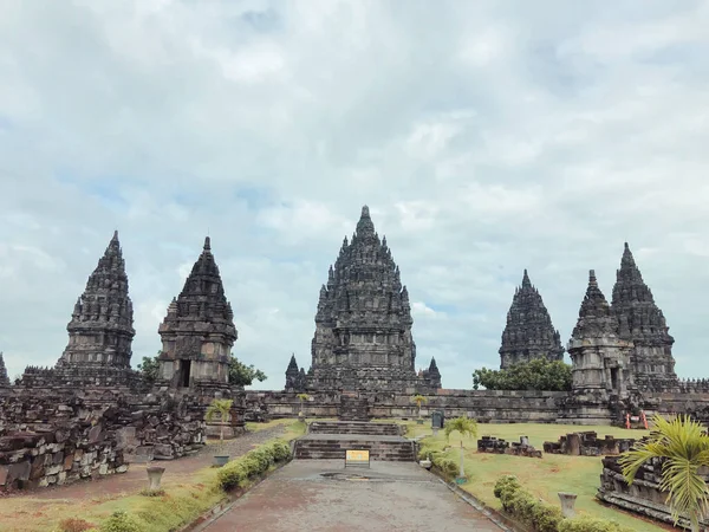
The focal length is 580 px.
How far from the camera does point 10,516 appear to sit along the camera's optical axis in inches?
392

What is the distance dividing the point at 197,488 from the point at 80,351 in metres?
49.9

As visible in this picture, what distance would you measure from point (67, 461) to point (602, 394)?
32.7 m

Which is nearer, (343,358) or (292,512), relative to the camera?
(292,512)

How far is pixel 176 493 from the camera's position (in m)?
12.1

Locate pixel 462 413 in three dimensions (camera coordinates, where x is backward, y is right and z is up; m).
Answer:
(-38.09, 7.06, -9.60)

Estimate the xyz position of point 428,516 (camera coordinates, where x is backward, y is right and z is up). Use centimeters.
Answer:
(-1255, 159, -537)

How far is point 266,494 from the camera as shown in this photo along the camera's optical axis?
14.9 metres

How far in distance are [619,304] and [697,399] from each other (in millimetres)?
29185

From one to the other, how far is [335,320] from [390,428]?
39497 millimetres

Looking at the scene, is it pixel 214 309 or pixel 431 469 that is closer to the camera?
pixel 431 469

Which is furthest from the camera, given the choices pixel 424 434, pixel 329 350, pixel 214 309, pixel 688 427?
pixel 329 350

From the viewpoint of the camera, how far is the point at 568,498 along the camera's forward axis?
397 inches

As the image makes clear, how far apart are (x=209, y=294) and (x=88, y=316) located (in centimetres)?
2661

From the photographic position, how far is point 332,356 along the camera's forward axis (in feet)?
231

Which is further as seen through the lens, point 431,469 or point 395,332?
point 395,332

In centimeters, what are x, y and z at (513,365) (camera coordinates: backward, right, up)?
(-6475, 1764, -1108)

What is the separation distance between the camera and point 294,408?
3791 cm

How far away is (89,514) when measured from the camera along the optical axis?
9.94 m

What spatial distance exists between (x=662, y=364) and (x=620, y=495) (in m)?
59.9

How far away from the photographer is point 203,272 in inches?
1506

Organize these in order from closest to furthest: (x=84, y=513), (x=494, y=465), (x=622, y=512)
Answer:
1. (x=84, y=513)
2. (x=622, y=512)
3. (x=494, y=465)

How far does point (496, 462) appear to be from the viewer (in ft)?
62.1
